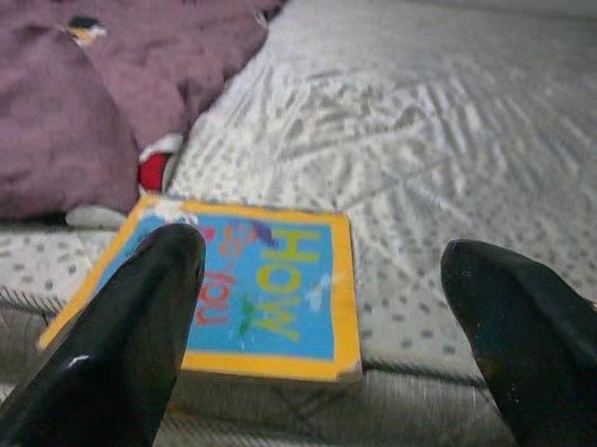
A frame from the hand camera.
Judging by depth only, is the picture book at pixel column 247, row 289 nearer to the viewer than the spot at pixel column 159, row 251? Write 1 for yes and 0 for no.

0

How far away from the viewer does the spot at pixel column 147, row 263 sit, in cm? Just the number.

7.6

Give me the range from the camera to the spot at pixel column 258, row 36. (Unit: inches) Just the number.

28.8

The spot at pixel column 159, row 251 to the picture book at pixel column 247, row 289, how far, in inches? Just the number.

7.4

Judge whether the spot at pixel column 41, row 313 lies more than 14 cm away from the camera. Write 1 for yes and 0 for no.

1

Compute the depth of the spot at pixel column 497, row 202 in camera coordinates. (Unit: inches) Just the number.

15.2

